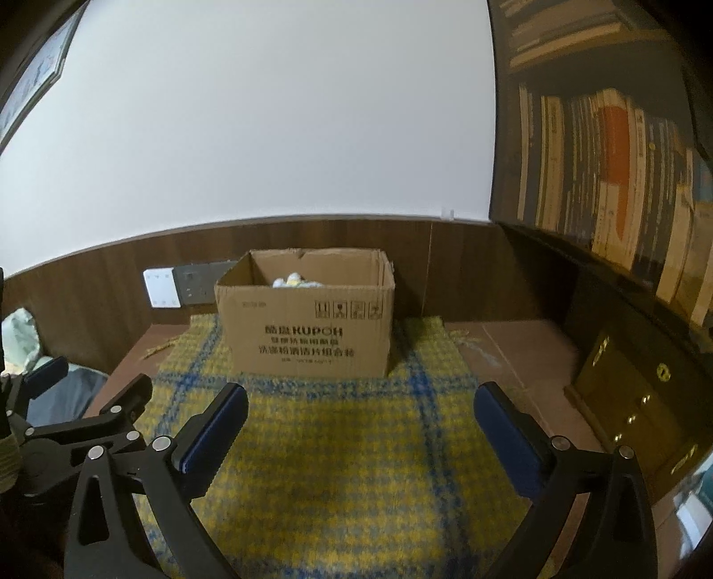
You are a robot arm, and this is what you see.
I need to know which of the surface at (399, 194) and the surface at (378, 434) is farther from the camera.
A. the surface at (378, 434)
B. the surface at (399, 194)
B
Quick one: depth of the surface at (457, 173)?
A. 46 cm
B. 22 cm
A
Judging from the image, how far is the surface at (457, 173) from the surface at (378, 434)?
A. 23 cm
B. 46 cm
B
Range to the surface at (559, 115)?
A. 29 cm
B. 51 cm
A
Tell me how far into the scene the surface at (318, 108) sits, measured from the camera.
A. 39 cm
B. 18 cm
A
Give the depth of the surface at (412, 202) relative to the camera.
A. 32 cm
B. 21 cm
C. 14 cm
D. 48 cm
D
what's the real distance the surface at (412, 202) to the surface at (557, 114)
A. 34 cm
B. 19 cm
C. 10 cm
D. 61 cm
A
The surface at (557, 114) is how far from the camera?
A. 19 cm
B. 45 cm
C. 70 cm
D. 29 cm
D
